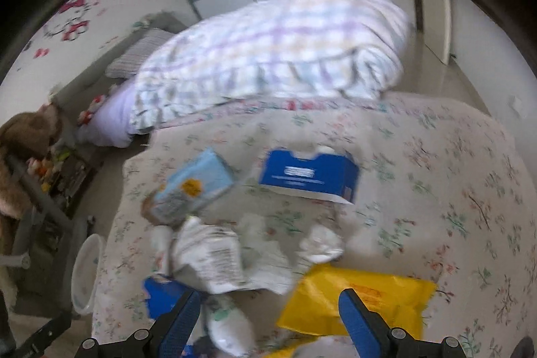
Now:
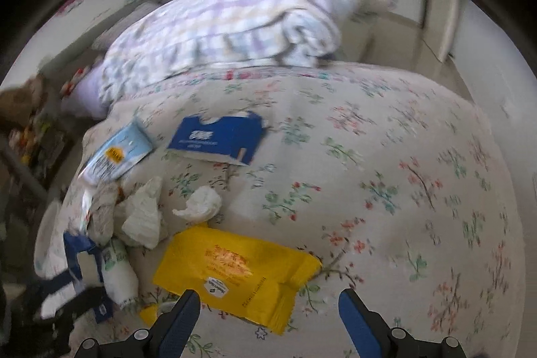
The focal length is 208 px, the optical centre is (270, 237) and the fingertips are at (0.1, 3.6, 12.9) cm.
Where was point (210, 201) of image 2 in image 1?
[333, 241]
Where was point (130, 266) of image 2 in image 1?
[242, 311]
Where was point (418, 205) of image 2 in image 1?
[480, 228]
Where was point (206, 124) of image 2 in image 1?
[303, 160]
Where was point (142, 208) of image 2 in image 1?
[267, 252]
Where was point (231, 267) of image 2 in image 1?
[367, 301]
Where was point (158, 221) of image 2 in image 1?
[287, 265]
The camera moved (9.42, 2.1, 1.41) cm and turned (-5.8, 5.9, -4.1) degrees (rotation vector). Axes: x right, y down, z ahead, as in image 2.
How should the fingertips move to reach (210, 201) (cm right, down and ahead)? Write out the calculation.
Same point in image 1: (333, 241)
Lens distortion: small
Without the rotation = (333, 241) rotated by (5.8, -5.9, 4.1) degrees = (311, 224)
Shift in x = 311 - 210 = 101 px
Pixels from centre = 311 - 270 = 41 px
Depth = (focal length × move right - pixels from centre × move ahead) / shift = (208 × 9.42 - 41 × 1.41) / 101 = (1959.36 - 57.81) / 101 = 1901.55 / 101 = 18.8 cm
Right of the camera ≈ -5.6 cm
Down from the camera ≈ -3.4 cm
From the fingertips = (right, down, depth) - fingertips = (-5.6, -3.4, 18.8) - (0.1, 3.6, 12.9) = (-5.7, -7.0, 5.9) cm
Would the fingertips close on that exact spot? no
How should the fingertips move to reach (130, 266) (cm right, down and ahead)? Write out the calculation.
Same point in image 1: (242, 311)
Lens distortion: too large to triangulate
Depth ≈ 17.7 cm
Right of the camera ≈ -14.4 cm
Down from the camera ≈ 3.0 cm
From the fingertips = (right, down, depth) - fingertips = (-14.4, 3.0, 17.7) - (0.1, 3.6, 12.9) = (-14.5, -0.6, 4.8) cm
Would the fingertips close on that exact spot? no
